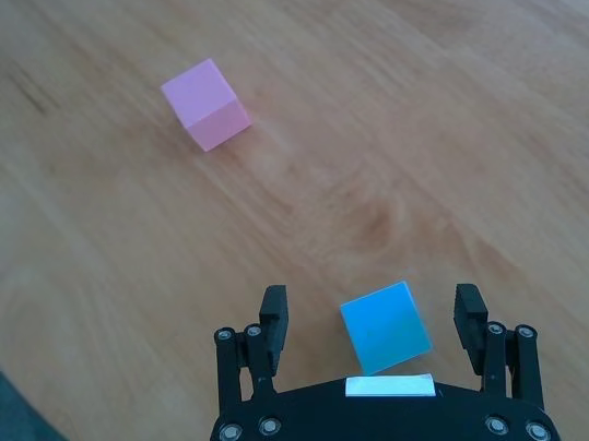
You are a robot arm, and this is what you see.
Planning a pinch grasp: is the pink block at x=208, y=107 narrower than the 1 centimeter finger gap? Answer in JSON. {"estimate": false}
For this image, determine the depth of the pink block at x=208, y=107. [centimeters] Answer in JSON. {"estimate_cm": 21.5}
